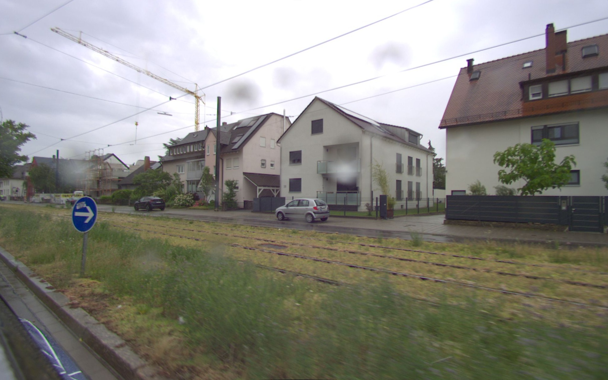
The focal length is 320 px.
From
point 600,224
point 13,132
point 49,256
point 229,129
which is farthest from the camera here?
point 229,129

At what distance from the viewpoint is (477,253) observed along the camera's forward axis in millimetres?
8822

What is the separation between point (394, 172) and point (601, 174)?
17.0 m

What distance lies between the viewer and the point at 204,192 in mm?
41186

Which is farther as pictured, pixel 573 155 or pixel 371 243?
pixel 573 155

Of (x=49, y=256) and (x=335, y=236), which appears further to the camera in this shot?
(x=335, y=236)

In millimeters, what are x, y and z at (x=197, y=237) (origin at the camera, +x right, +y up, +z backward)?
(-4122, -1902, -12779)

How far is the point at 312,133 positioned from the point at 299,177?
4.48 meters

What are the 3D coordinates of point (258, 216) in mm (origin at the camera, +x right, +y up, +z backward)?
(-3442, -2265, -26946)

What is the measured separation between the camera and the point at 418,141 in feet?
129

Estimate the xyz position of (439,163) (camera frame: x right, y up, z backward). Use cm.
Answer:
(2672, 480, -6042)

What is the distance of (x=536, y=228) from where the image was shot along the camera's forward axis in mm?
15293

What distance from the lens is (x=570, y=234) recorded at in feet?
45.7

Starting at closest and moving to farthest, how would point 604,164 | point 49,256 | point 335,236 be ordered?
point 49,256, point 335,236, point 604,164

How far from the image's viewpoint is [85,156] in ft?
225

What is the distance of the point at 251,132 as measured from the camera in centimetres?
3945

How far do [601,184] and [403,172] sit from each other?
59.8 feet

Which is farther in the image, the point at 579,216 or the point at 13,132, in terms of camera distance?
the point at 13,132

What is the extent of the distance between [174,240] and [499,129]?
67.7 feet

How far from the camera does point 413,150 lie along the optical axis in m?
37.0

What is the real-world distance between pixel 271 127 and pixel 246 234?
29.0 meters

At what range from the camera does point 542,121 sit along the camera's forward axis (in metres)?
19.1

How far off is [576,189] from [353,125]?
52.8 ft
